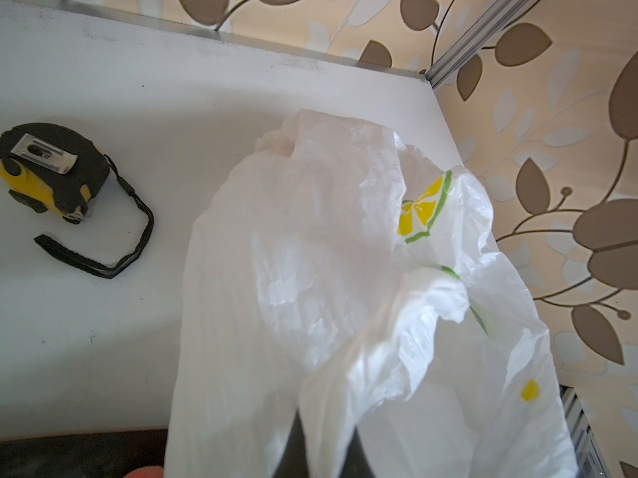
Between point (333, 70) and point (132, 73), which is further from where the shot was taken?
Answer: Point (333, 70)
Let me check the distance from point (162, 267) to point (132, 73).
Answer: About 20.5 centimeters
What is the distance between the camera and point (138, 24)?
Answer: About 32.4 centimeters
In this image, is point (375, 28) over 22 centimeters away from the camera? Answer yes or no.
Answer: Yes
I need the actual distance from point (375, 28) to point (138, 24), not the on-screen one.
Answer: About 37.0 centimeters
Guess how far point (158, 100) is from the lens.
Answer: About 30.1 centimeters
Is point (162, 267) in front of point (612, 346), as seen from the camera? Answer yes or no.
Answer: Yes
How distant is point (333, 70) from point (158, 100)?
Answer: About 29.3 centimeters
